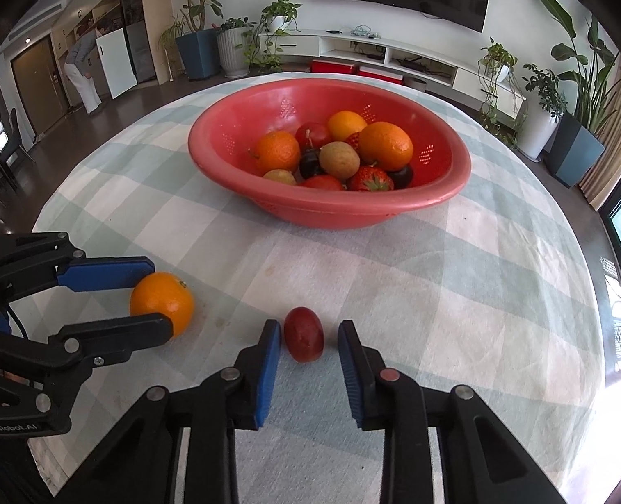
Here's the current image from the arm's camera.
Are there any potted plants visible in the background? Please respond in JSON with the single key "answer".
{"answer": "yes"}
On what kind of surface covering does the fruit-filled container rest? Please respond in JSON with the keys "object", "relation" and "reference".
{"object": "fruit-filled container", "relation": "on", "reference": "checkered tablecloth"}
Camera-to-red bowl @ (192, 148) range?
approximately 12.9cm
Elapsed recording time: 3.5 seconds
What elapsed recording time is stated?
3.5 seconds
Using depth, how far is the small dark red oval fruit @ (304, 334) from the orange @ (159, 299)?
approximately 7.1cm
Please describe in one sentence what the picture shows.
The picture shows two robotic grippers at a table with a checkered cloth, one around a small dark red oval fruit and the other beside an orange, with a red bowl of assorted fruit behind them and a room with potted plants in the background.
From where this photo was taken, how far away is the spot at pixel (382, 327)?
approximately 13.2cm
